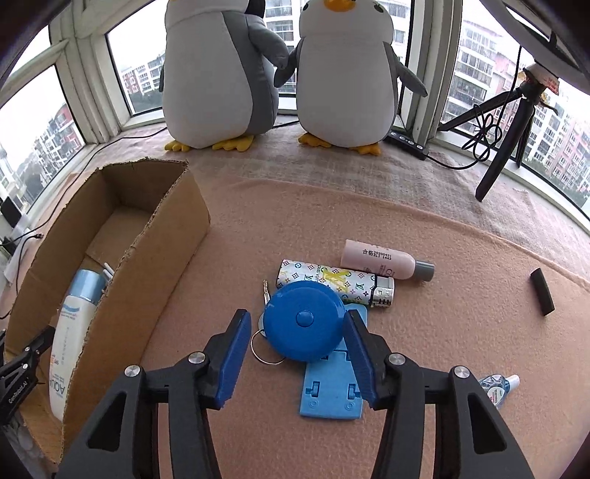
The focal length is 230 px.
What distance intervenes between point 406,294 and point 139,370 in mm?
168

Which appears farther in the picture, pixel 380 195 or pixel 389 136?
pixel 389 136

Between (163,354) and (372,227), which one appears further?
(372,227)

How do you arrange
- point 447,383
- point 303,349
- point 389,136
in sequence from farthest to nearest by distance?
point 389,136 → point 303,349 → point 447,383

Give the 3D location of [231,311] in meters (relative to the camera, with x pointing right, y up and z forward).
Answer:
(-0.045, -0.039, 0.152)

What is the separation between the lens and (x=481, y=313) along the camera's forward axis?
0.138 metres

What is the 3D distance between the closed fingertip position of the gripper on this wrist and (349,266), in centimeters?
5.4

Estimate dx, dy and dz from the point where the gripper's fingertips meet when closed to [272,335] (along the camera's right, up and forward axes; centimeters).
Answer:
(-1.5, -0.9, -0.4)

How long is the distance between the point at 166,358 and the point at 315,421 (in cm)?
11.1

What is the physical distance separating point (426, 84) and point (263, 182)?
255 mm

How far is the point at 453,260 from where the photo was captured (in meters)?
0.166

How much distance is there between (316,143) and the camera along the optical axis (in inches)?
10.29

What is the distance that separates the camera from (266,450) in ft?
0.330

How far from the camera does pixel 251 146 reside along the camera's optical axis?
27.3 centimetres

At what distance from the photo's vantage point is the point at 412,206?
0.205 meters

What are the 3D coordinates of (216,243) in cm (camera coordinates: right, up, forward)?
(-6.8, 1.0, 18.5)

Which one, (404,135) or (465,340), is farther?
(404,135)

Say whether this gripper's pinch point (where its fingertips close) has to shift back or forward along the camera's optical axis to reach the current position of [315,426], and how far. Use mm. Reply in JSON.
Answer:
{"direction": "back", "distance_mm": 20}

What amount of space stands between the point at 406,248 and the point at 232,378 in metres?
0.161

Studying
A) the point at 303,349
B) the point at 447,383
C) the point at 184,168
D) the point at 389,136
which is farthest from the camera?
the point at 389,136

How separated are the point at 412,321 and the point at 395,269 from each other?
0.130 ft

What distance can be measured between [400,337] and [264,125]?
11.09 inches

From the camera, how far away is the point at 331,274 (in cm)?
15.4

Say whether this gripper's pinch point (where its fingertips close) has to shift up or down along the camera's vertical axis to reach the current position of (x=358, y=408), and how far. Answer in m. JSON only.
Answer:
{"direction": "down", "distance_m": 0.053}

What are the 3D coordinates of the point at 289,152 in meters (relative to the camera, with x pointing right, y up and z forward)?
(-0.008, 0.127, 0.259)

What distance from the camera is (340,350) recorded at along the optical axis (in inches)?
5.12

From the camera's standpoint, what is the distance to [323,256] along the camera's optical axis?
174 millimetres
